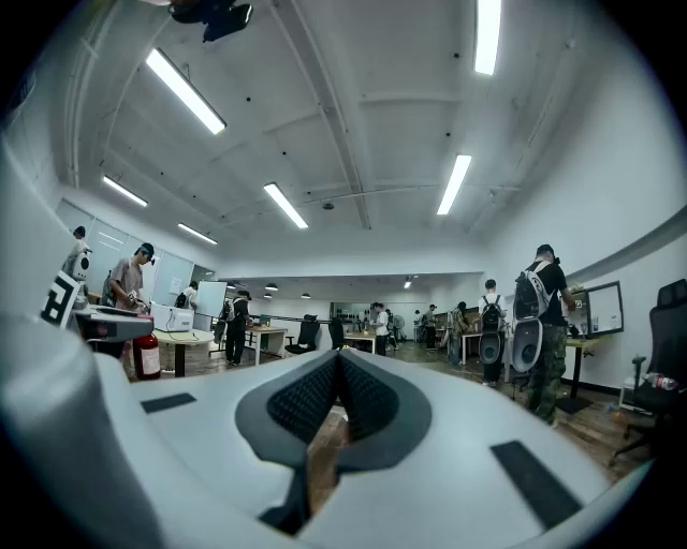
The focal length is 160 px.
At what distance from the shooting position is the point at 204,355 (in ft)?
8.425

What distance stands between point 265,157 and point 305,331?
140.99 inches

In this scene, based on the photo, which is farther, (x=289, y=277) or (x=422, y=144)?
(x=289, y=277)

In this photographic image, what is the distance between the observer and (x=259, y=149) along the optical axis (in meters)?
2.169

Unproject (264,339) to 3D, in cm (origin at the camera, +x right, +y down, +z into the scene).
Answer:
(-204.5, 178.1, 381.1)

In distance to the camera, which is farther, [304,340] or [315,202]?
[304,340]

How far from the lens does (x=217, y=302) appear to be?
10.555ft

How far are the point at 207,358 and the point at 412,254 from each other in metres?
4.980

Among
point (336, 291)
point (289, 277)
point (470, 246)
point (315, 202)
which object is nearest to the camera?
point (315, 202)

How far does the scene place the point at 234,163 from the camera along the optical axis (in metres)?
2.382

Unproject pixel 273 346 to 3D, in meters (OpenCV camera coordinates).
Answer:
(-1.765, 1.917, 3.701)

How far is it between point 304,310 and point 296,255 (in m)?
2.618

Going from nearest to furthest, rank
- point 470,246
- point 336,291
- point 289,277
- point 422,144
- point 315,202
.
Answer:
point 422,144 < point 315,202 < point 470,246 < point 289,277 < point 336,291

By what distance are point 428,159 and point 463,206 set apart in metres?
1.441

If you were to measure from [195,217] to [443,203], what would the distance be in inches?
247.72

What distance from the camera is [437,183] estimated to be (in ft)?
8.246

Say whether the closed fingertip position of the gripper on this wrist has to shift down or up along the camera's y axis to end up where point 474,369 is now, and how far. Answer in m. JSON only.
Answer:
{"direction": "down", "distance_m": 2.075}

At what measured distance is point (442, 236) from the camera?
11.408 feet

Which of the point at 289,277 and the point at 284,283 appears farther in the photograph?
the point at 284,283

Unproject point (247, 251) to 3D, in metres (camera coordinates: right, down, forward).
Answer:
(-3.165, -0.660, 4.902)

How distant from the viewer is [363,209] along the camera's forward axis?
11.043 ft

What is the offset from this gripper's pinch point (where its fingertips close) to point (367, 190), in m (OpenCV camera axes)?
(0.470, -1.576, 2.731)

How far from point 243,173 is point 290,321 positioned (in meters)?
3.470

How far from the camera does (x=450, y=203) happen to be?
215.5 centimetres

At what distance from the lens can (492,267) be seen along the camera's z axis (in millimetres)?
2792

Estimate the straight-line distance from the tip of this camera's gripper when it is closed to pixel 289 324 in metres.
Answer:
4.124

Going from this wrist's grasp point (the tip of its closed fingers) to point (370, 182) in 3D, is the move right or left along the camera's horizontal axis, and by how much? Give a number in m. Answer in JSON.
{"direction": "right", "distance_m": 0.505}
